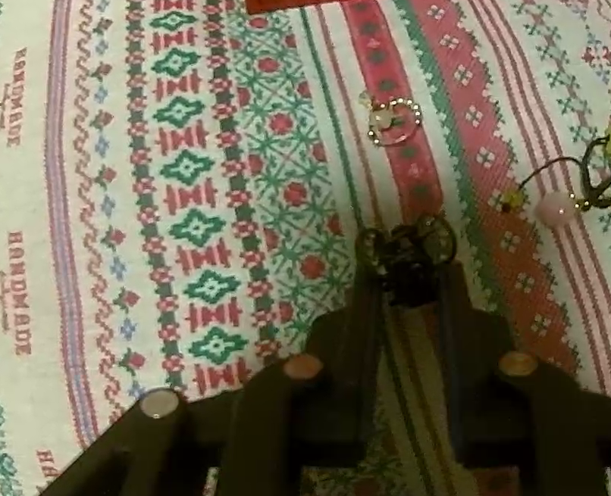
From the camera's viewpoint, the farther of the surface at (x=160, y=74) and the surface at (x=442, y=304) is the surface at (x=160, y=74).
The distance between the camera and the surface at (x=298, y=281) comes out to 13 cm.
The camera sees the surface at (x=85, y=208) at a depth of 14 cm.
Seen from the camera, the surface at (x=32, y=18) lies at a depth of 15 cm.
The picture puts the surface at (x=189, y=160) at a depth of 14 cm.
